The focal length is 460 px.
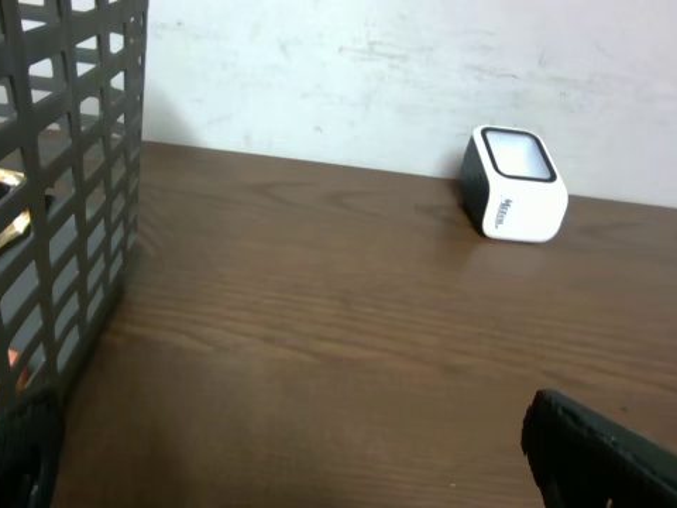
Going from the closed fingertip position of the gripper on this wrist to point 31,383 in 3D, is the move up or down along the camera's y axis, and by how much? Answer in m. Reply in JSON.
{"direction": "down", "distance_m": 0.023}

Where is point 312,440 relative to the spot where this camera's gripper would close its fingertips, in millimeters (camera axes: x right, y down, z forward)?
(-7, 75, 171)

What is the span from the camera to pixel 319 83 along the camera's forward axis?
546 millimetres

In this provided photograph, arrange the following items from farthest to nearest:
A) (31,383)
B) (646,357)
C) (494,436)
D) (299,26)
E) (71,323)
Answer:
(299,26), (646,357), (494,436), (71,323), (31,383)

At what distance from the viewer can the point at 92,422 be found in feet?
0.812

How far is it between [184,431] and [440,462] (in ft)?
0.491

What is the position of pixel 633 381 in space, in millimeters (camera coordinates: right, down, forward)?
(220, 96, 359)

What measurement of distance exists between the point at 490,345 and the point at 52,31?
337 mm

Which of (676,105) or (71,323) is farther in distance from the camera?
(676,105)

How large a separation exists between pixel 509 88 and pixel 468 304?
30.2 cm

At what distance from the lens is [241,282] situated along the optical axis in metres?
0.372

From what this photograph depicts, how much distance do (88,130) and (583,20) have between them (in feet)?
1.781

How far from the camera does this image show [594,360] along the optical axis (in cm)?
37.0

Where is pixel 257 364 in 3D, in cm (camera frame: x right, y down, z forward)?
(-5.5, 7.4, 30.5)

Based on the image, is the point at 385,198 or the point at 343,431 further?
the point at 385,198

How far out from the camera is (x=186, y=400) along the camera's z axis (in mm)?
271

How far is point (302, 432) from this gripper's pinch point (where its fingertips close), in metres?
0.189

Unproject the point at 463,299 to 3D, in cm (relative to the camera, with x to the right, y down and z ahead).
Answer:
(10.7, 4.0, 40.6)

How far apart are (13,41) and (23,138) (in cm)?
3.0

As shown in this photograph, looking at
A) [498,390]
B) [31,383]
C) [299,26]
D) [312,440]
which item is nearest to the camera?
[31,383]

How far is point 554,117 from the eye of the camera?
58.2cm

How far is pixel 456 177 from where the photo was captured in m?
0.620

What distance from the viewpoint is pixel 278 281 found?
0.382m

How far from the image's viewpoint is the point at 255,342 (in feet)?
1.055

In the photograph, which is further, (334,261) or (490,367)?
(334,261)

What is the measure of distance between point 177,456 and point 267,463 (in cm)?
4.9

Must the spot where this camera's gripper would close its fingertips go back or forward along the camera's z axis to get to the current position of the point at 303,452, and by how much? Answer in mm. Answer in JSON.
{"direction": "forward", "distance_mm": 164}
